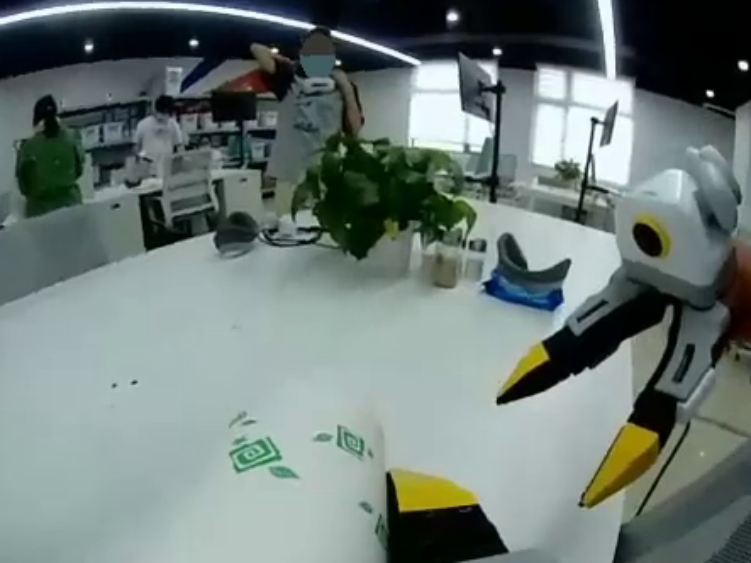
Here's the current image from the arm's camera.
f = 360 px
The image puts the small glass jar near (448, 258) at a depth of 78.1 centimetres.
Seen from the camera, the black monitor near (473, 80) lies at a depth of 180.6 centimetres.
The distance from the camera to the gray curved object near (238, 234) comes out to 89.8 centimetres.
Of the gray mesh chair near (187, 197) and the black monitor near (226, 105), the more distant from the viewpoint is the black monitor.
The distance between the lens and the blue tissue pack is 74.6 centimetres.
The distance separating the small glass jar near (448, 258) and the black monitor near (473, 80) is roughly 167.1 centimetres.
